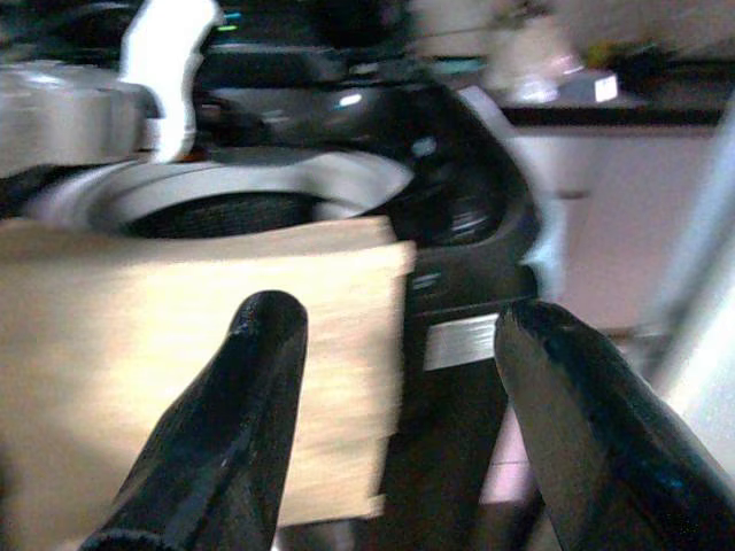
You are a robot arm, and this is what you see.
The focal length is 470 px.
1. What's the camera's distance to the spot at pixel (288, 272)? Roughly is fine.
~32 cm.
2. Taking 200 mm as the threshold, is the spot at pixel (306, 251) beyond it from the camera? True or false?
True.
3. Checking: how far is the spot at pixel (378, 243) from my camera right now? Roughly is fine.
~32 cm.
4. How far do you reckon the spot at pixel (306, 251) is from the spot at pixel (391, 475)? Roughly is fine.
~22 cm.
